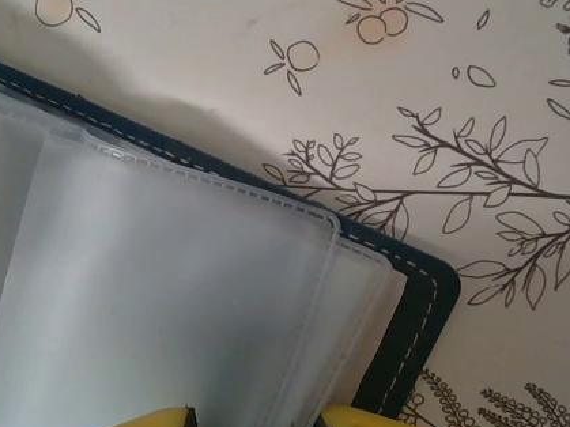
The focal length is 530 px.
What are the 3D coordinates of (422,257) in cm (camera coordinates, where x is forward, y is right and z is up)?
(9.4, 2.4, -0.8)

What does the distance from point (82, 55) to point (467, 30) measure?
72mm

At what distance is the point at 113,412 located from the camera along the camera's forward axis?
98 millimetres

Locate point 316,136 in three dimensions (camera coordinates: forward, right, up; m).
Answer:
(0.097, 0.006, 0.014)

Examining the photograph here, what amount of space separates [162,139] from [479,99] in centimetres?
5.7

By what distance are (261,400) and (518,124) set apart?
0.212 ft

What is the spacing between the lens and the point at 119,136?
10.2 cm

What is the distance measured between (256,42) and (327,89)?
1.6cm

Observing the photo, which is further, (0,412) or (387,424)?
(0,412)

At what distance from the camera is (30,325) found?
0.100 m

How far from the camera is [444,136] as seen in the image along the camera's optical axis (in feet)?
0.309

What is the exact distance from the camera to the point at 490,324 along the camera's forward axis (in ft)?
0.306

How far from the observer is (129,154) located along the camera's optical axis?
9.7cm

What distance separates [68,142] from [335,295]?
0.057 metres

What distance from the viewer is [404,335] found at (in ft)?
0.307

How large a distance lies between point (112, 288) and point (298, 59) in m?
0.055

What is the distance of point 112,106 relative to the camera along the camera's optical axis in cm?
10.3

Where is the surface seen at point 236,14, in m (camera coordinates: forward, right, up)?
(0.099, -0.009, 0.037)

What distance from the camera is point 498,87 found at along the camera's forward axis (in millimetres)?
93
